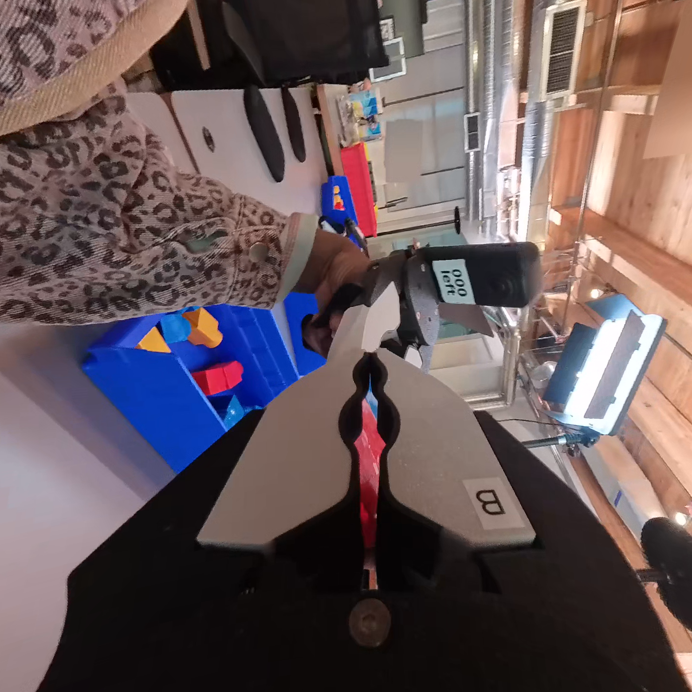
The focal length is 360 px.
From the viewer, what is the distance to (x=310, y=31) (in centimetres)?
116.5

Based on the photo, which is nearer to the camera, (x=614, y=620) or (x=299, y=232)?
(x=614, y=620)

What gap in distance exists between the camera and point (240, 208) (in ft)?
0.953

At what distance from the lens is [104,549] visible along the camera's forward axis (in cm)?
6.3

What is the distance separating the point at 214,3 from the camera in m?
1.163

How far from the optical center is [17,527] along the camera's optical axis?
0.267m

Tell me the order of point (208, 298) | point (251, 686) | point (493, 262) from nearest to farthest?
point (251, 686) < point (493, 262) < point (208, 298)

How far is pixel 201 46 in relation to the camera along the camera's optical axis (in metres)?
1.139

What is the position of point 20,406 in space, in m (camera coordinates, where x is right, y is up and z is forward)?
(-0.240, -0.048, 0.287)

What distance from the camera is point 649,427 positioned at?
3074mm

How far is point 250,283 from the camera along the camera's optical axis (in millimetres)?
303

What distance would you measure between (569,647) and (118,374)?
367 millimetres

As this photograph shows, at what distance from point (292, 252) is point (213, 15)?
126.5 centimetres

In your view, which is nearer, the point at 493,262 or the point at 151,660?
the point at 151,660

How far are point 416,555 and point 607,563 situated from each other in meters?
0.034

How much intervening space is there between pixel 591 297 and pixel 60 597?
5.430 metres

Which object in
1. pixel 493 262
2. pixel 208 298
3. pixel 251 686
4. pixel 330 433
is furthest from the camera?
pixel 208 298

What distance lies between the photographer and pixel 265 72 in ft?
3.733

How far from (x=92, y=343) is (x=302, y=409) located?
12.15 inches

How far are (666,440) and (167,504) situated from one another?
4.173 m

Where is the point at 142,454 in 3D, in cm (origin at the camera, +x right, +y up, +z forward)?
(-21.0, -11.6, 38.6)

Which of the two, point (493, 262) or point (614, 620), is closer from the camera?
point (614, 620)

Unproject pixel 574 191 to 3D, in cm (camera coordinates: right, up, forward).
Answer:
(306.2, 202.1, 468.0)
